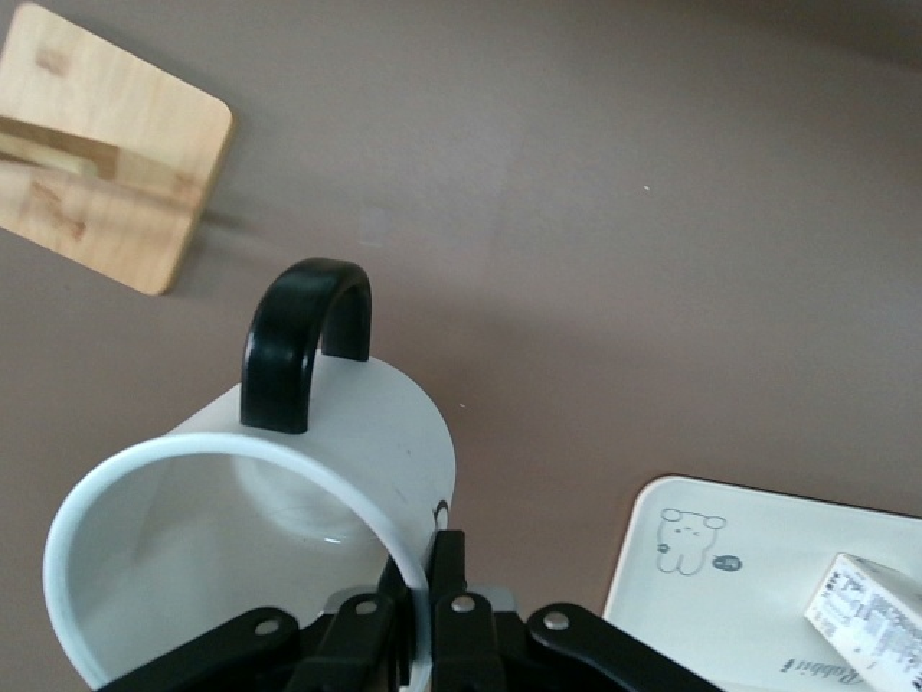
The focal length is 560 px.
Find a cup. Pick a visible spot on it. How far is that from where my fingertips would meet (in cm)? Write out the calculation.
Where the fingertips would meet: pixel (430, 563), depth ≈ 16.4 cm
Cup: pixel (245, 511), depth ≈ 20.8 cm
Ahead = object depth − fingertip depth = 20.8 − 16.4 = 4.4 cm
Right of the fingertips ≈ -7.2 cm
Down from the fingertips ≈ -0.3 cm
Distance = √(ahead² + right² + down²) = √(4.4² + (-7.2)² + (-0.3)²) = 8.4 cm
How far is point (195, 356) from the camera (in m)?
0.456
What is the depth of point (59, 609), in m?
0.139
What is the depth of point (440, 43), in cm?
41.3
